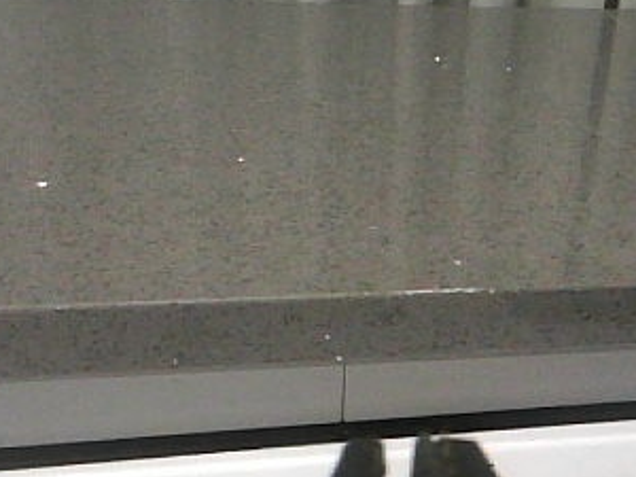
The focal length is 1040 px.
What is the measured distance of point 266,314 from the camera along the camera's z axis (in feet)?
1.769

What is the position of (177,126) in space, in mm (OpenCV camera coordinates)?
(-100, -80, 764)

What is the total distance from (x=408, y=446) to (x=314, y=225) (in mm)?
140

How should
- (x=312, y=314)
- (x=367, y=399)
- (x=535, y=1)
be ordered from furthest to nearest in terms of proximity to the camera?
(x=535, y=1)
(x=367, y=399)
(x=312, y=314)

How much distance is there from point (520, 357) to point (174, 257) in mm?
199

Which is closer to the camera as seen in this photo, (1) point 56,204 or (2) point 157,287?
(2) point 157,287

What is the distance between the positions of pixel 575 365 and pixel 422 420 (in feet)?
0.307

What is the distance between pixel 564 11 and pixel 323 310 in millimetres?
723

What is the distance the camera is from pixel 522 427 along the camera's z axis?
0.598 metres

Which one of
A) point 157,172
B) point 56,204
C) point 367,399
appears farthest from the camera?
point 157,172

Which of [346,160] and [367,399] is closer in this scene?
[367,399]

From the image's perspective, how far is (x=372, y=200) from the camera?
0.653m

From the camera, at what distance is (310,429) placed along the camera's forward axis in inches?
23.04

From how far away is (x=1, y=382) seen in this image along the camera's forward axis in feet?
1.778

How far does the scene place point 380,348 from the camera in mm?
558

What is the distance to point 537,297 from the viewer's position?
552mm

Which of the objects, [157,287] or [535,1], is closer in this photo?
[157,287]

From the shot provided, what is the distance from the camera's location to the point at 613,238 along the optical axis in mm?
608

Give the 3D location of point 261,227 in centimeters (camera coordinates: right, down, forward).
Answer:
(-3.2, -0.6, 61.2)

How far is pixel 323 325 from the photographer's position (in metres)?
0.547

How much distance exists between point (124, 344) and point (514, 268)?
0.697ft

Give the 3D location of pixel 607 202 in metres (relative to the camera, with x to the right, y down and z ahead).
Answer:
(0.186, -0.024, 0.657)

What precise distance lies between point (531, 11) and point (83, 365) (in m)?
0.761
